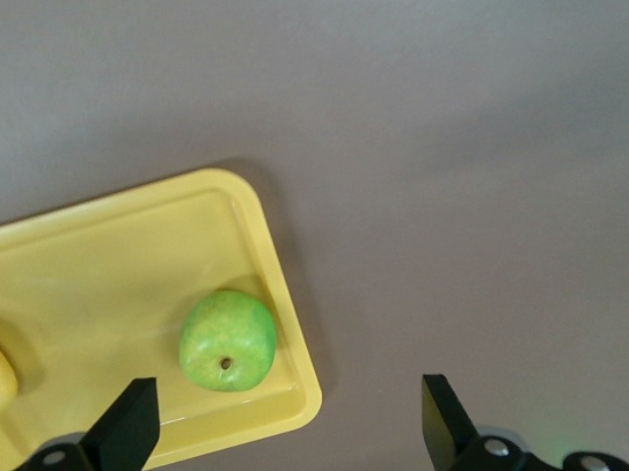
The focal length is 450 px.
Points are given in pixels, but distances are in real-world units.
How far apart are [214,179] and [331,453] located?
33.4 cm

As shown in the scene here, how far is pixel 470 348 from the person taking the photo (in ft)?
1.49

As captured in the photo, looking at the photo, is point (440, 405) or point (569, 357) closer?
point (440, 405)

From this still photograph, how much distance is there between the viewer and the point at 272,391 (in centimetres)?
45.1

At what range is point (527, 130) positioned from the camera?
14.62 inches

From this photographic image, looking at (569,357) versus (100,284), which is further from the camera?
(569,357)

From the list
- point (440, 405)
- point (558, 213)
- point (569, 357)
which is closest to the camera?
point (440, 405)

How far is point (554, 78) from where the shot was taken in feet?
1.17

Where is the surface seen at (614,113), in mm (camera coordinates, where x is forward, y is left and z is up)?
(372, -255, 104)

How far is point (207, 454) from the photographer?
1.573ft

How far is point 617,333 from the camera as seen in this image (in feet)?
1.51

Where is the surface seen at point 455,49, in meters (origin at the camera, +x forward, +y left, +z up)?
(0.342, -0.110, 0.146)

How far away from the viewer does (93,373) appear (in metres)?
0.42

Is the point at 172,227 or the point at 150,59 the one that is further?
the point at 172,227

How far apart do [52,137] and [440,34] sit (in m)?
0.31

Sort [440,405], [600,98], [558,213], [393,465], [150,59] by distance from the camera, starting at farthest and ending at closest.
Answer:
[393,465], [558,213], [600,98], [150,59], [440,405]

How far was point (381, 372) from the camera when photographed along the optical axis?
0.46 metres

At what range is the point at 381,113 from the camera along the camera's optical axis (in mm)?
357

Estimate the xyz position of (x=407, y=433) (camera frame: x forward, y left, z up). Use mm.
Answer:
(490, -101, -215)

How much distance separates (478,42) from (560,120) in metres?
0.10

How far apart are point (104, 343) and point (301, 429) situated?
217mm

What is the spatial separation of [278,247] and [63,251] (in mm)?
179

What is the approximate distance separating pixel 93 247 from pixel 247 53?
8.00 inches
